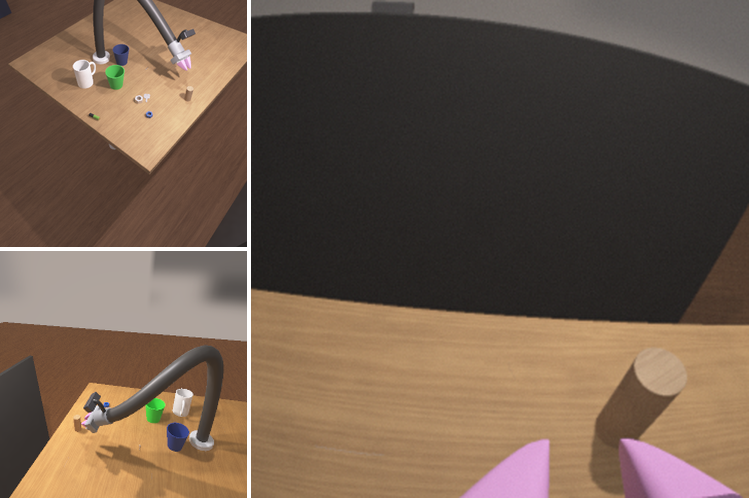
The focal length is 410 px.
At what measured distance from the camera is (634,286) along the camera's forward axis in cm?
77.1

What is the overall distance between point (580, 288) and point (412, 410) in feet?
1.943

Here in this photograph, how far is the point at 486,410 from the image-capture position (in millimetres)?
224

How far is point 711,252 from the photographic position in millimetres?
709

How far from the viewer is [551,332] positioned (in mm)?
274

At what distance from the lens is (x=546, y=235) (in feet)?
2.251

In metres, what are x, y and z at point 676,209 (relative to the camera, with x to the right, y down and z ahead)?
(0.302, -0.069, 0.646)

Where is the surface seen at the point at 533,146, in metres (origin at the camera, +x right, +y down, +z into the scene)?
(0.047, -0.150, 0.576)

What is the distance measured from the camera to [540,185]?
0.621m

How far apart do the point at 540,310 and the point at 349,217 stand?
0.415 metres

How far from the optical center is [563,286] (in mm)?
769

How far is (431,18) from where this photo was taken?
1.493 ft

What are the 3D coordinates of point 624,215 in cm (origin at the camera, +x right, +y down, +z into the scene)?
(20.8, -5.7, 65.7)

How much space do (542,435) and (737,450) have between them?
132 mm

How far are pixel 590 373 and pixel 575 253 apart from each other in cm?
47.4

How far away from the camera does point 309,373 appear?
0.225m
